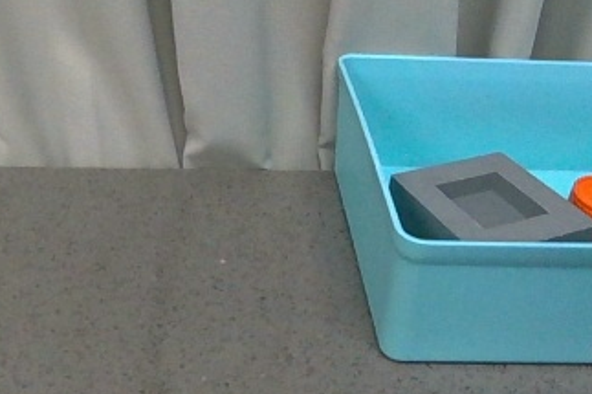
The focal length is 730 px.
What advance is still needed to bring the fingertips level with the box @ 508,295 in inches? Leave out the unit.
9.7

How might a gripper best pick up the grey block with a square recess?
From above, gripping opposite outer sides

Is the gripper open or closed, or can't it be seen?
It can't be seen

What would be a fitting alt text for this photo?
Blue bin on a speckled grey surface by a curtain

